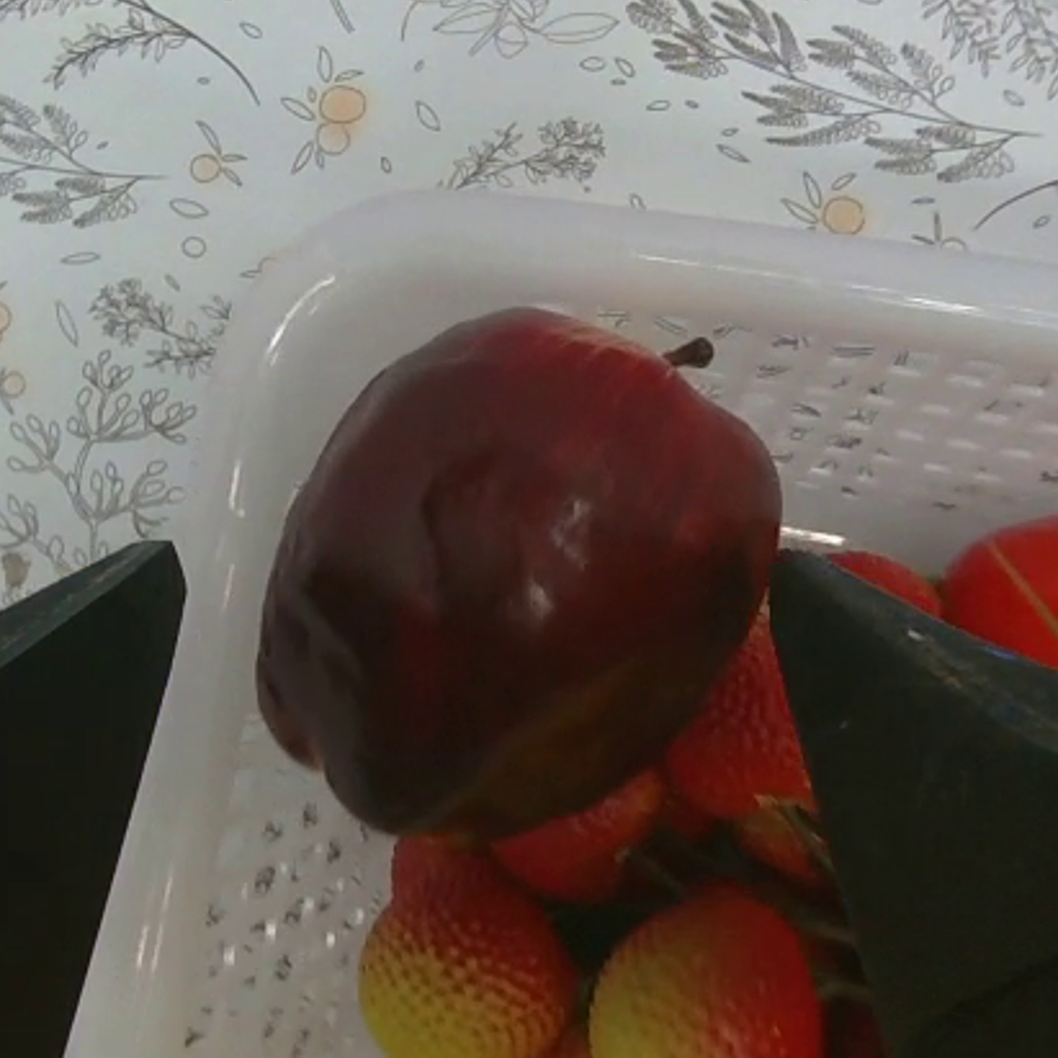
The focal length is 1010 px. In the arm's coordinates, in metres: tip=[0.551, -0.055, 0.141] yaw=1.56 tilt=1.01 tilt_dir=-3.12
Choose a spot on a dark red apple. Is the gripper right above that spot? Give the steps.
Dark red apple: at (529, 549)
Spot straight below the gripper: (472, 571)
Offset right in the image: about 0.008 m
Offset up in the image: about 0.003 m
Image right, in the arm's axes = (cos(yaw), sin(yaw)) = (cos(1.56), sin(1.56)) = (0.011, 1.000)
Image up, in the arm's axes = (-sin(yaw), cos(yaw)) = (-1.000, 0.011)
Move = offset right * image right + offset up * image up = 0.008 * (0.011, 1.000) + 0.003 * (-1.000, 0.011) = (-0.003, 0.008) m
Goal = tip + move = (0.551, -0.055) + (-0.003, 0.008) = (0.548, -0.047) m
Length of the move = sqrt((-0.003)^2 + 0.008^2) = 0.009 m
Lined up (within 0.02 m)? 0.009 < 0.02, so yes
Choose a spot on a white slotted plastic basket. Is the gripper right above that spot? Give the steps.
White slotted plastic basket: at (940, 400)
Spot straight below the gripper: (472, 571)
Offset right in the image: about 0.081 m
Offset up in the image: about 0.032 m
Image right, in the arm's axes = (cos(yaw), sin(yaw)) = (cos(1.56), sin(1.56)) = (0.011, 1.000)
Image up, in the arm's axes = (-sin(yaw), cos(yaw)) = (-1.000, 0.011)
Move = offset right * image right + offset up * image up = 0.081 * (0.011, 1.000) + 0.032 * (-1.000, 0.011) = (-0.031, 0.081) m
Goal = tip + move = (0.551, -0.055) + (-0.031, 0.081) = (0.520, 0.026) m
Length of the move = sqrt((-0.031)^2 + 0.081^2) = 0.087 m
Lined up (within 0.02 m)? 0.087 >= 0.02, so no
